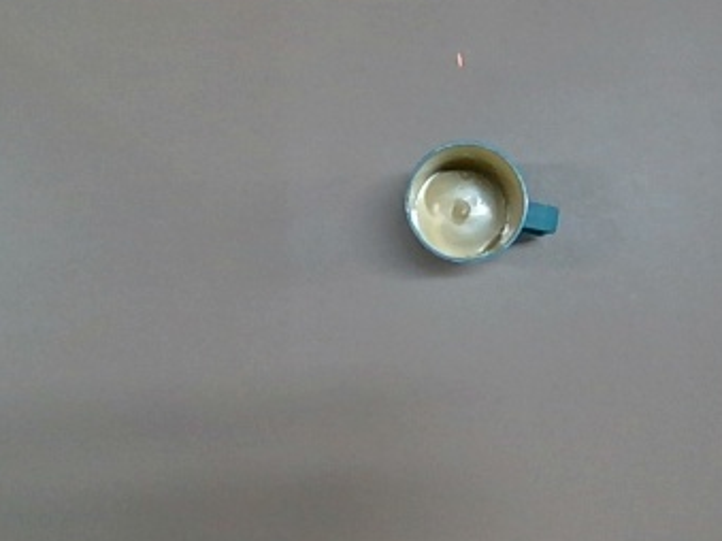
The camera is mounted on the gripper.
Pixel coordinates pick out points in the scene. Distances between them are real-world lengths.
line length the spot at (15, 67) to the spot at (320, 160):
10.0 inches
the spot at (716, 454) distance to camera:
24.7 inches
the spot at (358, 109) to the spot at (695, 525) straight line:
16.7 inches
